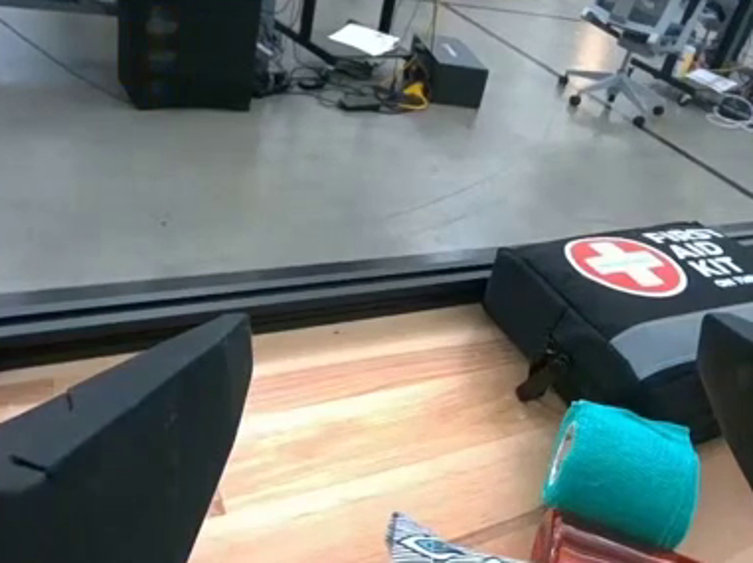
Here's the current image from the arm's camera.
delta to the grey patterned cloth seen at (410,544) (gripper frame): 1.4 centimetres to the left, 10.5 centimetres down and 5.5 centimetres forward
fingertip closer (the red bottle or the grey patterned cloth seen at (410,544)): The grey patterned cloth
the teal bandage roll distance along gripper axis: 10.4 centimetres
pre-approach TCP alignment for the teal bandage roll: 6.8 centimetres to the right and 12.6 centimetres down
